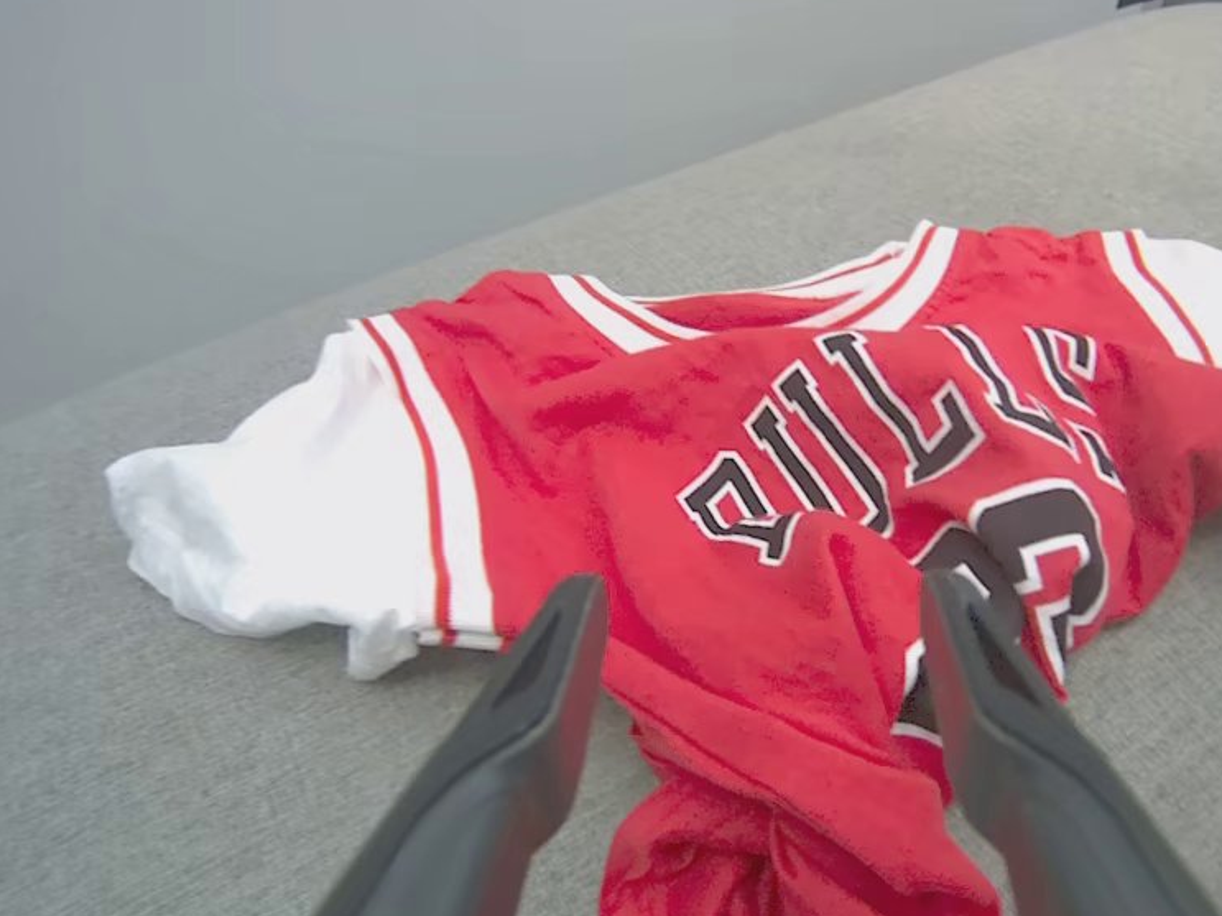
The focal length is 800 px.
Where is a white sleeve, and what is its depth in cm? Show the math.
Position in the image: (267, 517)
Edges: (177, 608), (423, 467)
Apparent span = √((423 − 177)² + (608 − 467)²) = 284 px
Physical span ≈ 8.3 cm
Depth = focal length × physical span ÷ apparent span = 800 × 8.3 ÷ 284 = 23.4 cm
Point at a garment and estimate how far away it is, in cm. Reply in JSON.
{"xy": [962, 407], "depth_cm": 21.4}
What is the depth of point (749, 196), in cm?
39.4
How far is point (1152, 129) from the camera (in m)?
0.42
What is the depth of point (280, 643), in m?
0.23
